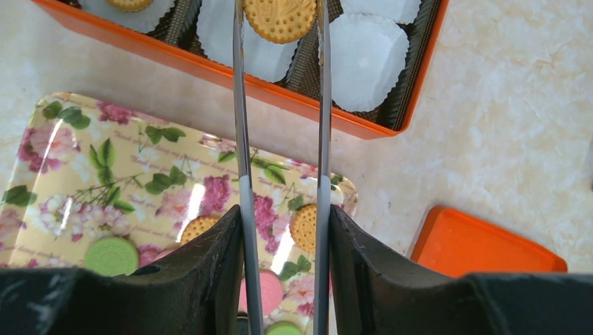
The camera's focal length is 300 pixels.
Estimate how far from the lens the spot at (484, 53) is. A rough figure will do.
About 14 in
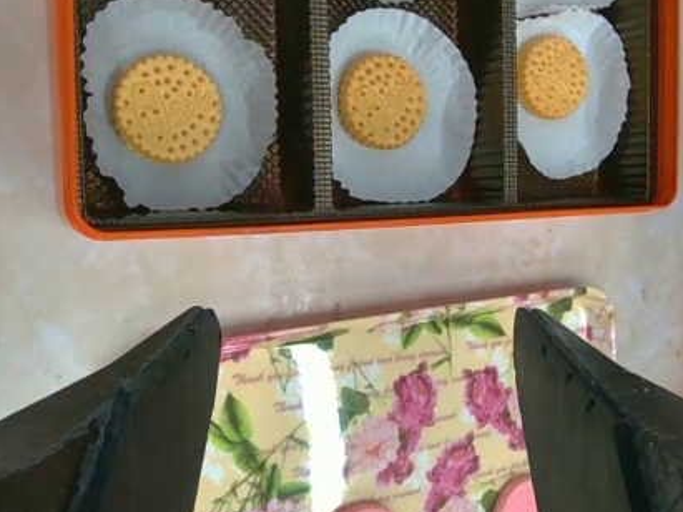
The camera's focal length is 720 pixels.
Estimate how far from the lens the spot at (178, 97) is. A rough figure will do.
About 13 in
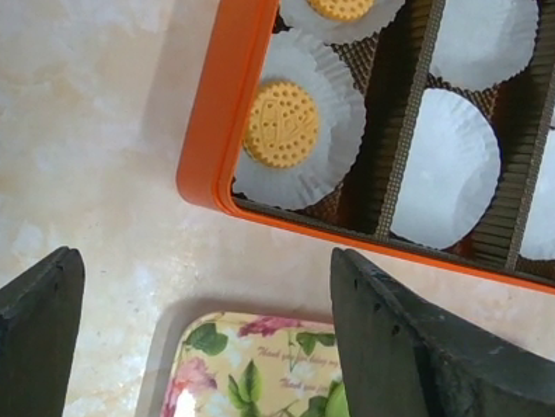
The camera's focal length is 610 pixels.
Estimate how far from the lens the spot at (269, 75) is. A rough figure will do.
About 13 in
